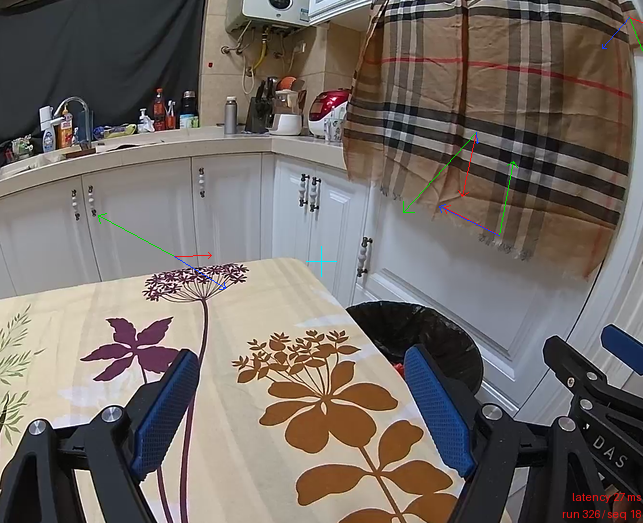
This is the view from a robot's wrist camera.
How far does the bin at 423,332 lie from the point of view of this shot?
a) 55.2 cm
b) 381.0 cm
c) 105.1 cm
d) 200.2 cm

a

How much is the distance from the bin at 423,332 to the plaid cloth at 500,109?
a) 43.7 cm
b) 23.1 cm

a

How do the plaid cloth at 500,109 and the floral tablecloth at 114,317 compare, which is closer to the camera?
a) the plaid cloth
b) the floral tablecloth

b

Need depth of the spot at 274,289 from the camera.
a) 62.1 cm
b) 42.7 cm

b

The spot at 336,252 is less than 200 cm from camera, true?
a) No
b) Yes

b

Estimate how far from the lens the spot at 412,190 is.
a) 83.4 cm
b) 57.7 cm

b

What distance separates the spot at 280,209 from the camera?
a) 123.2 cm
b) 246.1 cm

a

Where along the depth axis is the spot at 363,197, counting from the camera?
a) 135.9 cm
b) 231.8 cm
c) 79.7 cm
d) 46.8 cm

c

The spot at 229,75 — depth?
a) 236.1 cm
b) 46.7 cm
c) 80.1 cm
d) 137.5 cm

d

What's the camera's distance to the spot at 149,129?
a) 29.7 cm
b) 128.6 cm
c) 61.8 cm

b

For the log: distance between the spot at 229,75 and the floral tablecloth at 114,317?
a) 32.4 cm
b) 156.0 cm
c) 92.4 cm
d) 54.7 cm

b

